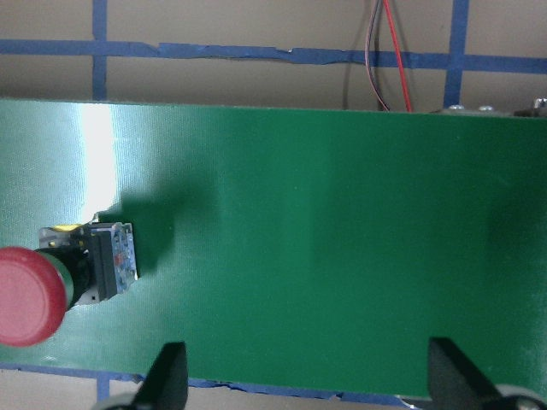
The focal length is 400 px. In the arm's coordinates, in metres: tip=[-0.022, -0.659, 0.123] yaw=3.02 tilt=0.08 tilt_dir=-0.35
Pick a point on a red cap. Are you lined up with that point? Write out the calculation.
Red cap: pixel (32, 294)
Spot straight below the gripper: (306, 309)
Offset right in the image ≈ -0.103 m
Offset up in the image ≈ 0.028 m
Image right, in the arm's axes = (cos(yaw), sin(yaw)) = (cos(3.02), sin(3.02)) = (-0.993, 0.121)
Image up, in the arm's axes = (-sin(yaw), cos(yaw)) = (-0.121, -0.993)
Move = offset right × image right + offset up × image up = -0.103 × (-0.993, 0.121) + 0.028 × (-0.121, -0.993) = (0.099, -0.040) m
Goal = tip + move = (-0.022, -0.659) + (0.099, -0.040) = (0.077, -0.699) m
Length of the move = √(0.099² + (-0.040)²) = 0.107 m
Lined up (within 0.02 m)? 0.107 ≥ 0.02, so no
